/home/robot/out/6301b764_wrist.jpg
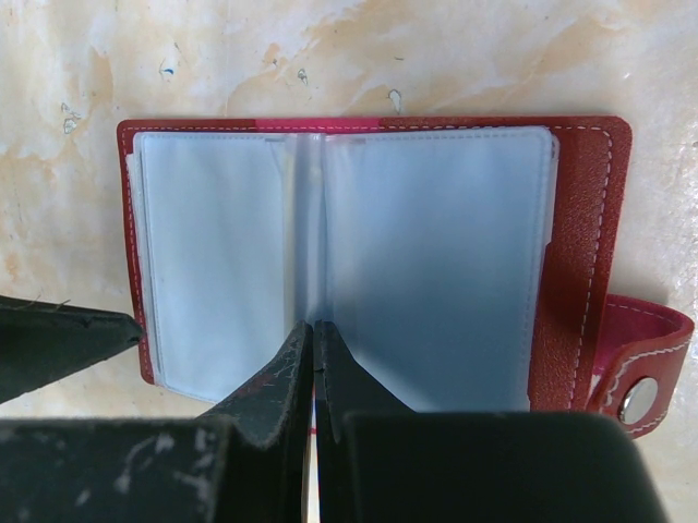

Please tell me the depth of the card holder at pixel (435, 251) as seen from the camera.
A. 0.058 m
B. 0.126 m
B. 0.126 m

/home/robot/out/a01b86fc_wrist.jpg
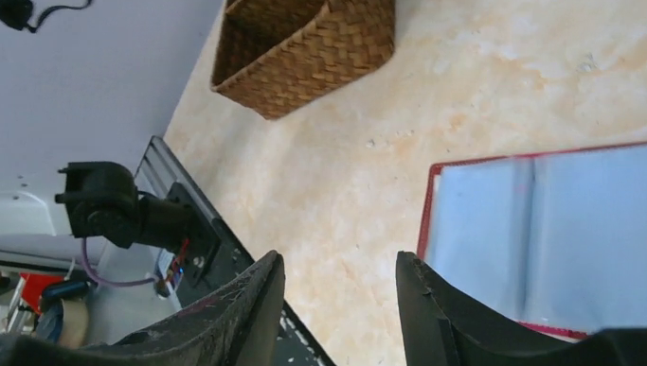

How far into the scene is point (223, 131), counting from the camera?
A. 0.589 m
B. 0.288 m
A. 0.589 m

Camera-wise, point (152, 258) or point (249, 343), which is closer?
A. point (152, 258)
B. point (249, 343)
B. point (249, 343)

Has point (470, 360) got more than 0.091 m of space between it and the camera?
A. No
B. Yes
A. No

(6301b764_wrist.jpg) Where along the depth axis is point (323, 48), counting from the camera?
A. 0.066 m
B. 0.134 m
B. 0.134 m

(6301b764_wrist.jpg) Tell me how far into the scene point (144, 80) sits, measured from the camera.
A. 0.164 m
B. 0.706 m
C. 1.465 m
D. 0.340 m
A. 0.164 m

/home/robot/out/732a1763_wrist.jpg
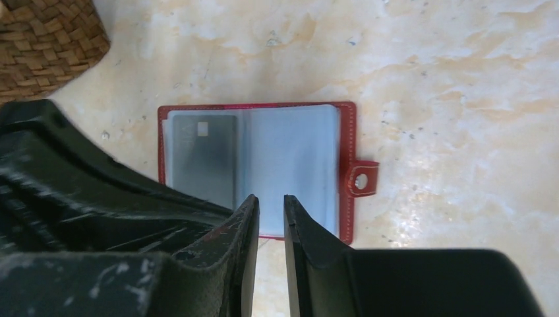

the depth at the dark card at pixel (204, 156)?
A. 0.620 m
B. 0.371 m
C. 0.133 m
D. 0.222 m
D. 0.222 m

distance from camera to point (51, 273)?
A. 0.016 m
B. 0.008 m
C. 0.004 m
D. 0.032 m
D. 0.032 m

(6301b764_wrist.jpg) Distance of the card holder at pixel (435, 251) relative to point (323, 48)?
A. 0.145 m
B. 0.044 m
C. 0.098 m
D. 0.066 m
D. 0.066 m

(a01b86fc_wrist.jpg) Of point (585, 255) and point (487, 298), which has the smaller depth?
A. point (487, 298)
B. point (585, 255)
B. point (585, 255)

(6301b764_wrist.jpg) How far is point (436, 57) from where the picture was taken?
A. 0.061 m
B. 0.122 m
B. 0.122 m

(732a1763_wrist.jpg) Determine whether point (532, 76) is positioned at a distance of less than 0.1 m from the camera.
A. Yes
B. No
B. No

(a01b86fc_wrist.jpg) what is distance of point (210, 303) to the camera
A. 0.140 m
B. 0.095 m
B. 0.095 m

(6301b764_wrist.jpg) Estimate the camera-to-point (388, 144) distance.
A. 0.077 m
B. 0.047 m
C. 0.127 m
C. 0.127 m

